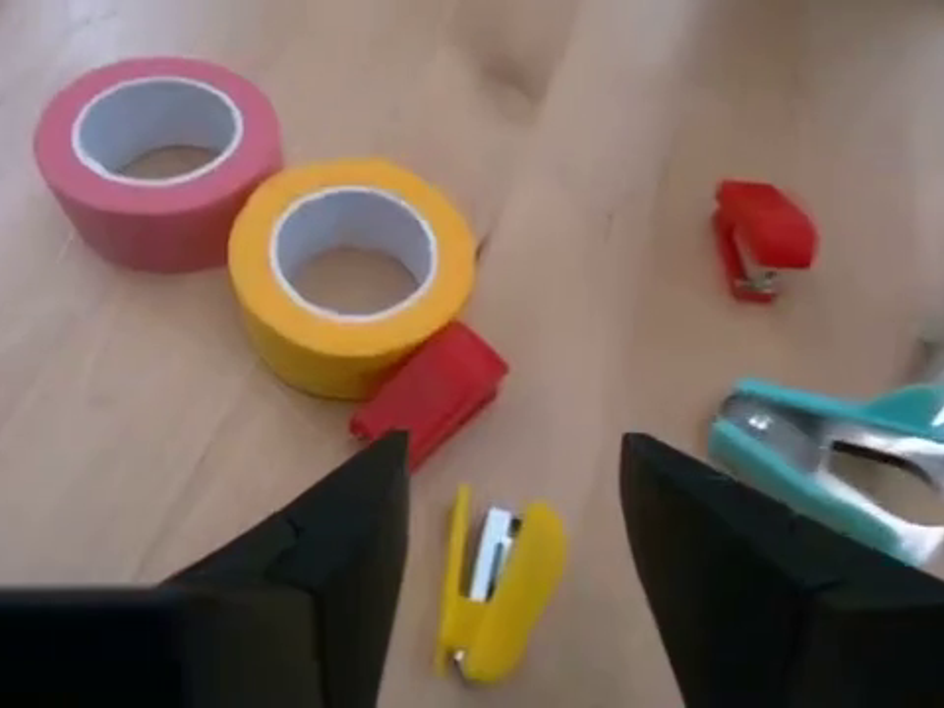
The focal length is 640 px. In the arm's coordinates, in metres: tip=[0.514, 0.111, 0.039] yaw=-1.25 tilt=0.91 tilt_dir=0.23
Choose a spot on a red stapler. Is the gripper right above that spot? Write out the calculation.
Red stapler: pixel (431, 394)
Spot straight below the gripper: (488, 524)
Offset right in the image ≈ -0.015 m
Offset up in the image ≈ 0.029 m
Image right, in the arm's axes = (cos(yaw), sin(yaw)) = (cos(-1.25), sin(-1.25)) = (0.315, -0.949)
Image up, in the arm's axes = (-sin(yaw), cos(yaw)) = (0.949, 0.315)
Move = offset right * image right + offset up * image up = -0.015 * (0.315, -0.949) + 0.029 * (0.949, 0.315) = (0.023, 0.023) m
Goal = tip + move = (0.514, 0.111) + (0.023, 0.023) = (0.537, 0.134) m
Length of the move = sqrt(0.023^2 + 0.023^2) = 0.033 m
Lined up (within 0.02 m)? 0.033 >= 0.02, so no
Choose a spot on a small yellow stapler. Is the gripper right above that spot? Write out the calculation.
Small yellow stapler: pixel (494, 571)
Spot straight below the gripper: (488, 524)
Offset right in the image ≈ 0.001 m
Offset up in the image ≈ -0.010 m
Image right, in the arm's axes = (cos(yaw), sin(yaw)) = (cos(-1.25), sin(-1.25)) = (0.315, -0.949)
Image up, in the arm's axes = (-sin(yaw), cos(yaw)) = (0.949, 0.315)
Move = offset right * image right + offset up * image up = 0.001 * (0.315, -0.949) + (-0.010) * (0.949, 0.315) = (-0.009, -0.004) m
Goal = tip + move = (0.514, 0.111) + (-0.009, -0.004) = (0.505, 0.107) m
Length of the move = sqrt((-0.009)^2 + (-0.004)^2) = 0.010 m
Lined up (within 0.02 m)? 0.010 < 0.02, so yes
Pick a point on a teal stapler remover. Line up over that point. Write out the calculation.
Teal stapler remover: pixel (787, 469)
Spot straight below the gripper: (488, 524)
Offset right in the image ≈ 0.074 m
Offset up in the image ≈ 0.017 m
Image right, in the arm's axes = (cos(yaw), sin(yaw)) = (cos(-1.25), sin(-1.25)) = (0.315, -0.949)
Image up, in the arm's axes = (-sin(yaw), cos(yaw)) = (0.949, 0.315)
Move = offset right * image right + offset up * image up = 0.074 * (0.315, -0.949) + 0.017 * (0.949, 0.315) = (0.039, -0.065) m
Goal = tip + move = (0.514, 0.111) + (0.039, -0.065) = (0.553, 0.046) m
Length of the move = sqrt(0.039^2 + (-0.065)^2) = 0.076 m
Already lined up (within 0.02 m)? 0.076 >= 0.02, so no
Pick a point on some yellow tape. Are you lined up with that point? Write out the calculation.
Yellow tape: pixel (351, 266)
Spot straight below the gripper: (488, 524)
Offset right in the image ≈ -0.038 m
Offset up in the image ≈ 0.077 m
Image right, in the arm's axes = (cos(yaw), sin(yaw)) = (cos(-1.25), sin(-1.25)) = (0.315, -0.949)
Image up, in the arm's axes = (-sin(yaw), cos(yaw)) = (0.949, 0.315)
Move = offset right * image right + offset up * image up = -0.038 * (0.315, -0.949) + 0.077 * (0.949, 0.315) = (0.061, 0.060) m
Goal = tip + move = (0.514, 0.111) + (0.061, 0.060) = (0.575, 0.171) m
Length of the move = sqrt(0.061^2 + 0.060^2) = 0.086 m
Lined up (within 0.02 m)? 0.086 >= 0.02, so no
